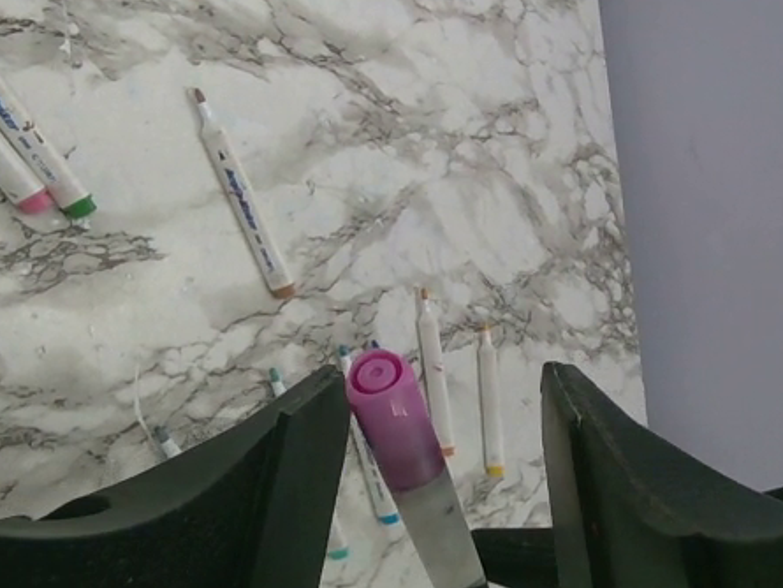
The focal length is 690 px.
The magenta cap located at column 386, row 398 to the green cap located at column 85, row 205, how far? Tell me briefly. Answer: About 224 millimeters.
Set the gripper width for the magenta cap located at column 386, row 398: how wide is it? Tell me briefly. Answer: Best guess: 12 millimeters.
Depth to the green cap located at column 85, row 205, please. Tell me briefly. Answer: 281 millimeters, roughly.
